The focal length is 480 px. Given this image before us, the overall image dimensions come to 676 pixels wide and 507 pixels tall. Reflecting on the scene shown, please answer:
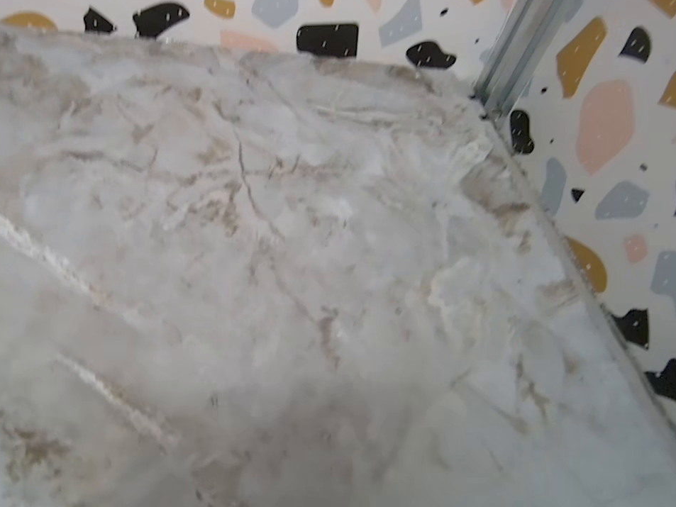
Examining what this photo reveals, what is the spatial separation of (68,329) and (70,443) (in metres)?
0.053

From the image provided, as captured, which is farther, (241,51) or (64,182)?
(241,51)

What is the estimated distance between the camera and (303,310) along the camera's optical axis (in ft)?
0.832

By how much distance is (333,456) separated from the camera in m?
0.209

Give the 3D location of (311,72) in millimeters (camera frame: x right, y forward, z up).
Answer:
(-26, 410, 140)

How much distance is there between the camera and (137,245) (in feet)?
0.815

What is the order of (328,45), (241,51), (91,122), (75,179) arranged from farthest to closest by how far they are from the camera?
(328,45)
(241,51)
(91,122)
(75,179)

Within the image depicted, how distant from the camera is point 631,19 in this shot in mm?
399

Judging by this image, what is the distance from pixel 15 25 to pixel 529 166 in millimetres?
464

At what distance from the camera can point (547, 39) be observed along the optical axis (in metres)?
0.465

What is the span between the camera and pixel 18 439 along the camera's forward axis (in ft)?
0.560

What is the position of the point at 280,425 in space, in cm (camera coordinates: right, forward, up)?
(-2.7, 21.0, -7.2)

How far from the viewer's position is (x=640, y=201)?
0.380 m

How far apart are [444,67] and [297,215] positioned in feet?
0.895

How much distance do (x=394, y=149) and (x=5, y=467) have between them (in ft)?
1.001

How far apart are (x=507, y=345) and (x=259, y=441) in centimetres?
14.9

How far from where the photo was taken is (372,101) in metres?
0.405

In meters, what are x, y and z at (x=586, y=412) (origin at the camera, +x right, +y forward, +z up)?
(0.123, 0.265, -0.076)

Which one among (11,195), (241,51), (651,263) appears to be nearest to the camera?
(11,195)

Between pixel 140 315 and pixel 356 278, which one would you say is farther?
pixel 356 278

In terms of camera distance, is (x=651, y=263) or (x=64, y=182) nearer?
(x=64, y=182)

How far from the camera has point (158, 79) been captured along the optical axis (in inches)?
13.73

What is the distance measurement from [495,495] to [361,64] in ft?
1.110
